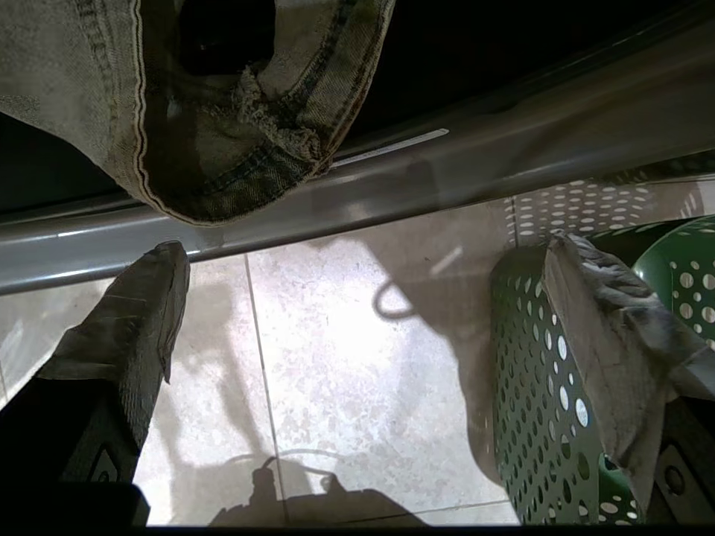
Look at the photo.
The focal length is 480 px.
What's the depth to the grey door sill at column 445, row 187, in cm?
It's 25.8 centimetres away.
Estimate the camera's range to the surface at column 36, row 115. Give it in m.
It's 0.171 metres away.
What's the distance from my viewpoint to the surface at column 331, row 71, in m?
Somewhere near 0.163 metres.
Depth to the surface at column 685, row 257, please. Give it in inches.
22.4 inches or so.
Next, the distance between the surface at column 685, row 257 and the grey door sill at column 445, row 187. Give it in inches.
Straight line: 17.8 inches.
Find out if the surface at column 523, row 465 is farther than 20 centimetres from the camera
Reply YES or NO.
YES
